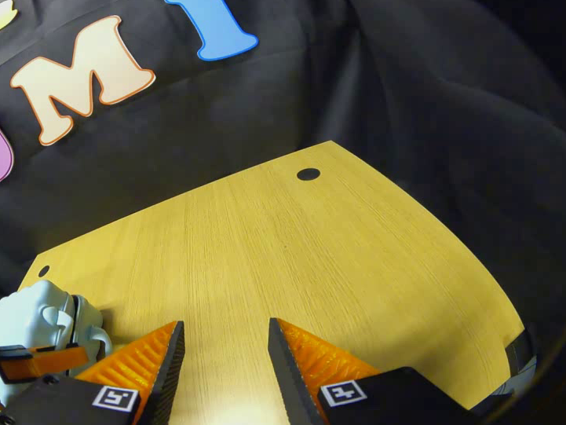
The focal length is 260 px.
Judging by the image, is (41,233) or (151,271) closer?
(151,271)

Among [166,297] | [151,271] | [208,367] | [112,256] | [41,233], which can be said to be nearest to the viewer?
[208,367]

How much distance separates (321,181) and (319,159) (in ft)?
0.397

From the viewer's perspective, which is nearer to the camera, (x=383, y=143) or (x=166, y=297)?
(x=166, y=297)

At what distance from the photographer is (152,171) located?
0.665 meters

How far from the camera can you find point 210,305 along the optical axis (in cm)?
35.9

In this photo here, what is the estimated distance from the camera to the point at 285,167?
0.670 meters

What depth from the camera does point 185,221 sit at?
0.568 m

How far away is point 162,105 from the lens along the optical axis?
1.866 ft

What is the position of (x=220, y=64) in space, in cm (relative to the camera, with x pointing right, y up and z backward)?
(-13.9, 45.6, -55.8)

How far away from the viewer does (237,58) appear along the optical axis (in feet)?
1.838

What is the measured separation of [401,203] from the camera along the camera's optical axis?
454 mm

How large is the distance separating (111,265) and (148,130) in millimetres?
428

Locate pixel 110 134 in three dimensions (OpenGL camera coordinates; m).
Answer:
(-0.469, 0.261, -0.554)

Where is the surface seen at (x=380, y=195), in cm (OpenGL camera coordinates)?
(20.1, 4.0, -48.7)

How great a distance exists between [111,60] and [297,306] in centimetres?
77.5

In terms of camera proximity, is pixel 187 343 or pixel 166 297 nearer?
pixel 187 343

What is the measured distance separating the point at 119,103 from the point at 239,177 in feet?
1.382

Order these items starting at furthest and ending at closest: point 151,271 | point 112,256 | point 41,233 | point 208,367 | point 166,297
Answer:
point 41,233 → point 112,256 → point 151,271 → point 166,297 → point 208,367

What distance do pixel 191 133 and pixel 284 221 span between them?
0.406 m

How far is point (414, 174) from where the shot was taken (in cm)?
89.2

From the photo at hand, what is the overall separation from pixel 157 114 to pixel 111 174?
25.0cm

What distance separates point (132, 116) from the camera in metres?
0.554
